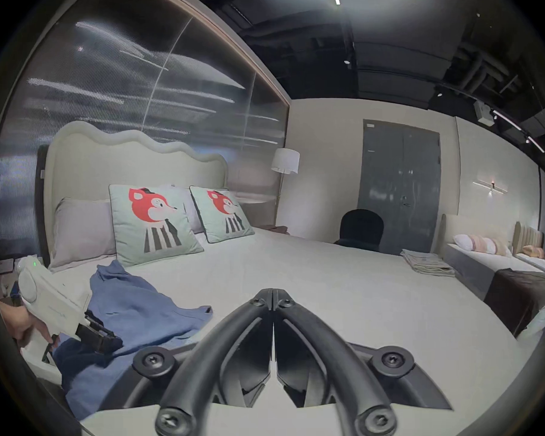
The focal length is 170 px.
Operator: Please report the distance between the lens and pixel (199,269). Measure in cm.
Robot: Approx. 60.1 centimeters.
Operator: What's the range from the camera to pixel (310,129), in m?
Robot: Approx. 2.697 meters.
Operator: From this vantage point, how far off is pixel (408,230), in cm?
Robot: Approx. 215.6 centimeters.
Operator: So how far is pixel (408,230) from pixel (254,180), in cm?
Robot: Approx. 249.3 centimeters.
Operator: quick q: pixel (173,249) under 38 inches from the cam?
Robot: Yes.
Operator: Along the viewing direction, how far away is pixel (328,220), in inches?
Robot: Approx. 105.2 inches.
